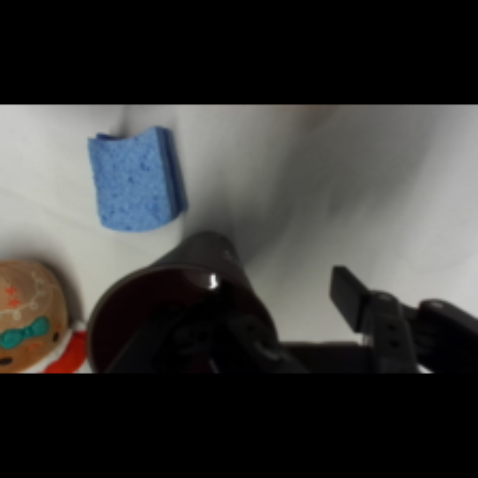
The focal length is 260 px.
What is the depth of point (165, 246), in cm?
24.9
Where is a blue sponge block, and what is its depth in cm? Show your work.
Position in the image: (135, 178)
Opposite edges: (130, 136), (146, 231)
Apparent size = √((146 − 130)² + (231 − 136)²) = 96 px
True size ≈ 6.9 cm
Distance from the camera = focal length × true size ÷ apparent size = 260 × 6.9 ÷ 96 = 18.7 cm
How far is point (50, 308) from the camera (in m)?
0.23
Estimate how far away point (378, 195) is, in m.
0.22
